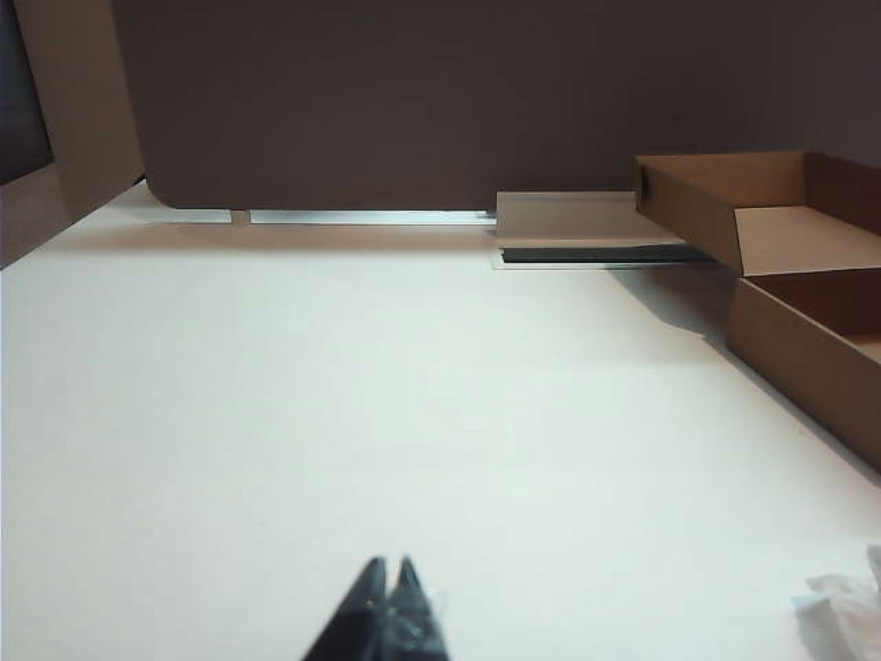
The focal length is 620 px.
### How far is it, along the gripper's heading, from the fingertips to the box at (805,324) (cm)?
Approximately 30.7 centimetres.

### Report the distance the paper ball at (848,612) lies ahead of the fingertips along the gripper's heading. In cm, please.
That'd be 10.8 centimetres.

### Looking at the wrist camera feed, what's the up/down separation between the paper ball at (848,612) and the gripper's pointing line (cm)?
Looks like 14.8 centimetres down.

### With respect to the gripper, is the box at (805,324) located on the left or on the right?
Right, judging by the image.

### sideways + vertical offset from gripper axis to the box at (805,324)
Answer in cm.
Shift 24.2 centimetres right and 11.9 centimetres down.

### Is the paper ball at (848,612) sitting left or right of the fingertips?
I'd say right.

